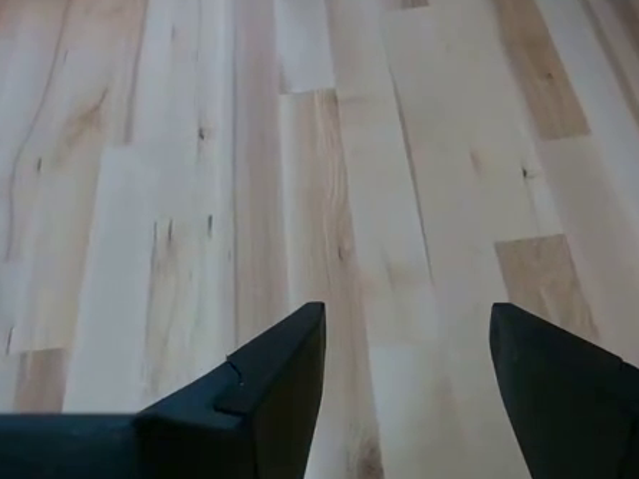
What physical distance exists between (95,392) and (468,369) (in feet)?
0.696

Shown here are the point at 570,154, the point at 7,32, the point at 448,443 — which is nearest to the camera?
the point at 448,443

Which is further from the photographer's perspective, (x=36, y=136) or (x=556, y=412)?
(x=36, y=136)

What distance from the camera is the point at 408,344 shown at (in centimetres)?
26.4

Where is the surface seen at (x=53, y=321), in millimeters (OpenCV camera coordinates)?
(-161, 50, 300)

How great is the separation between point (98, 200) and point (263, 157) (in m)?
0.116

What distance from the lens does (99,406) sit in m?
0.273

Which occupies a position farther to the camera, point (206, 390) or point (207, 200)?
point (207, 200)

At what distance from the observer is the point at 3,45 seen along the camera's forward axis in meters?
0.420

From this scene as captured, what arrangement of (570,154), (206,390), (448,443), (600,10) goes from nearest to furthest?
(206,390) < (448,443) < (570,154) < (600,10)

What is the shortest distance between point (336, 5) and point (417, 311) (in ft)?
0.907

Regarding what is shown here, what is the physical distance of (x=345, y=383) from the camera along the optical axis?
0.851 feet

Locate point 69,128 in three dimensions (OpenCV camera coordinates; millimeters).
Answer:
(-186, -83, 369)

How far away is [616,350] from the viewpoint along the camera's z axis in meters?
0.245

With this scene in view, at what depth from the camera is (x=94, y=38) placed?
0.411m

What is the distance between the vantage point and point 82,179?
0.346 meters

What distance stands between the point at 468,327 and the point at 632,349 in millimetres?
93

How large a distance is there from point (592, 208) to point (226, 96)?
0.275 m

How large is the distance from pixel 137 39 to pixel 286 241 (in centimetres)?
23.5

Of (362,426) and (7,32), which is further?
(7,32)

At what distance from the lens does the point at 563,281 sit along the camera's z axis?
26.7 cm

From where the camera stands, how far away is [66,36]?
416 mm

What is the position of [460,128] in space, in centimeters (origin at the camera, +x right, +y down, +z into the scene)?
(10.1, -8.0, 32.6)
